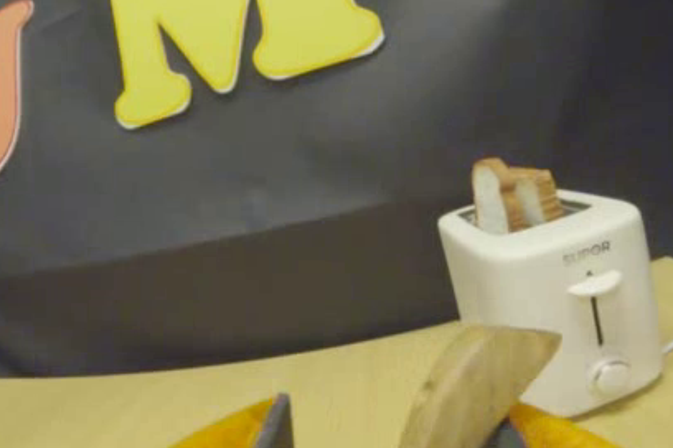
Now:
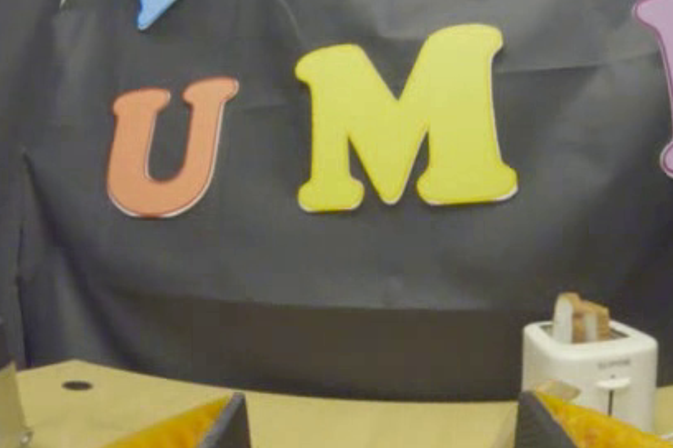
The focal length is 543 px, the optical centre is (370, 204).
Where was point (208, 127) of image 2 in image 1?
[8, 62]
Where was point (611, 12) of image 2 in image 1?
out of view
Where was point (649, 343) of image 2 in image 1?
[626, 212]
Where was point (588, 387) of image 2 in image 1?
[557, 300]
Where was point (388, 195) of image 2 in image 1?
[220, 81]
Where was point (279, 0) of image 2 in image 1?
out of view
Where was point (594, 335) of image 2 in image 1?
[539, 213]
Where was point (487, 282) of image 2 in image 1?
[373, 167]
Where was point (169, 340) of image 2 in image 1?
[31, 326]
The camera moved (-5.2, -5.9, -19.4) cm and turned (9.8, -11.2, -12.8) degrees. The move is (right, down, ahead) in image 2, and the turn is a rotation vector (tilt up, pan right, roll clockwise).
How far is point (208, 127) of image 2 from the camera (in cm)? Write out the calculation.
In image 1: (8, 62)
Lens distortion: too large to triangulate
Depth ≈ 100.5 cm
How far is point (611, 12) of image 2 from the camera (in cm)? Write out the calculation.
In image 1: out of view, so can't triangulate
Depth ≈ 72.2 cm
